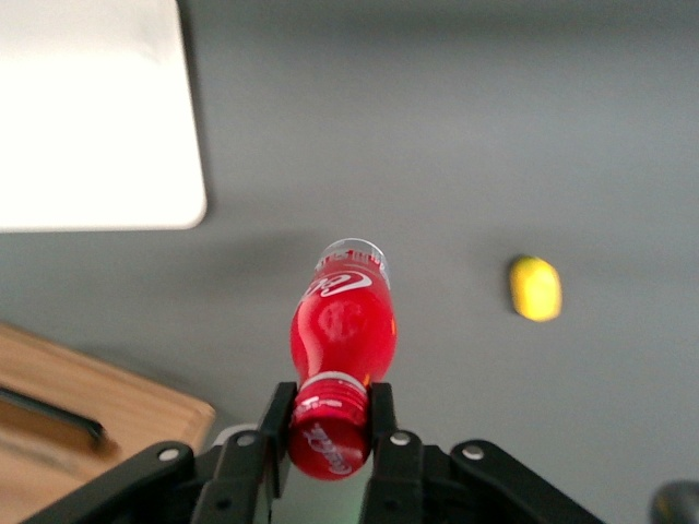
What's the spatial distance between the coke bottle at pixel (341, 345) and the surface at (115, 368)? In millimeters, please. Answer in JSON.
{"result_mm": 547}
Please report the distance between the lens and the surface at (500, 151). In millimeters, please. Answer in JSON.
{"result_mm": 479}
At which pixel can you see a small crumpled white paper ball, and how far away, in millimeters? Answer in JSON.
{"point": null, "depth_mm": null}
